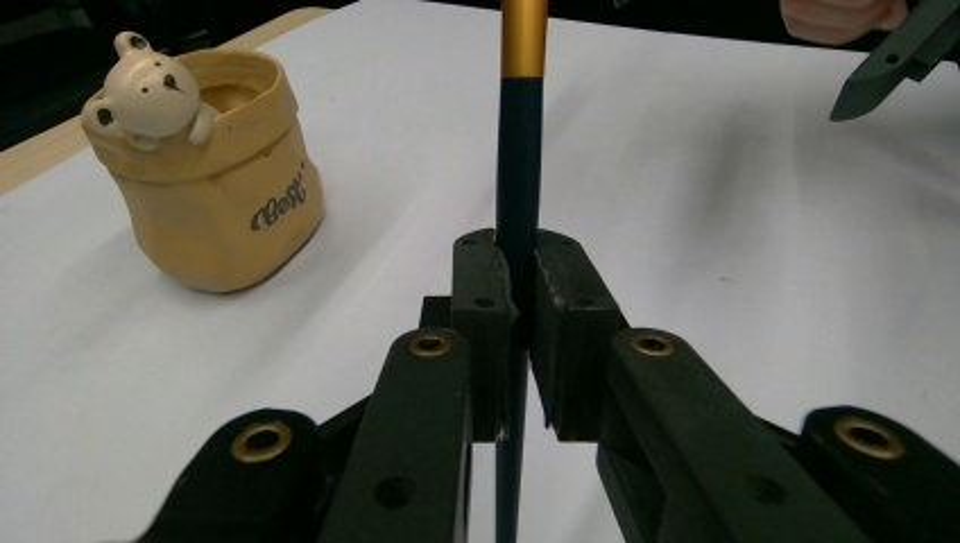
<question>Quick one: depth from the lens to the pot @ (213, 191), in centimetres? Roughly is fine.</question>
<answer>I'd estimate 19 centimetres.</answer>
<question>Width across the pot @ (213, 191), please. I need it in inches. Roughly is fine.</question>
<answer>3 inches wide.</answer>
